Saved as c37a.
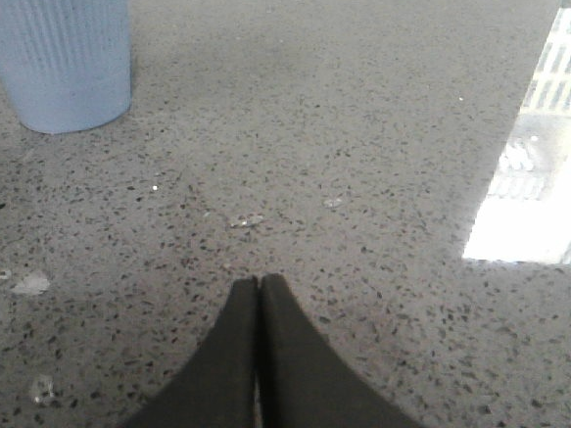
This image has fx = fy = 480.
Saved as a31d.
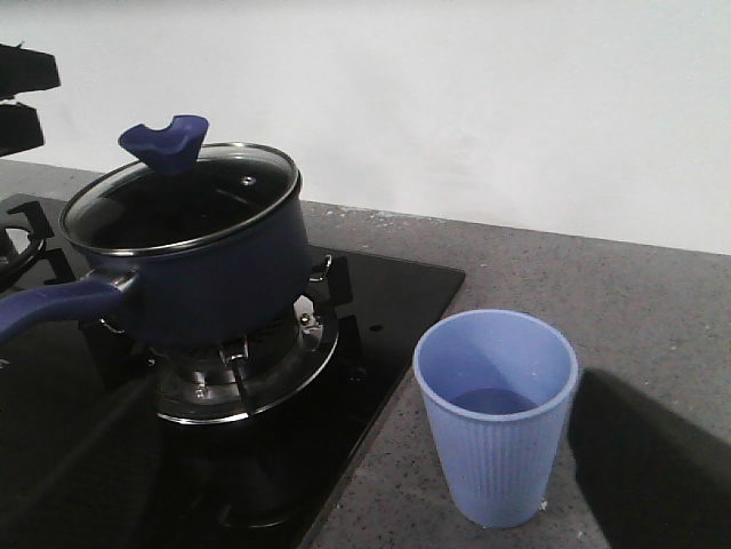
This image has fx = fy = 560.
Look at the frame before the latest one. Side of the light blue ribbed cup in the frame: left.
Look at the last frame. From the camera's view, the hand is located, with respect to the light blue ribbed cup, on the left.
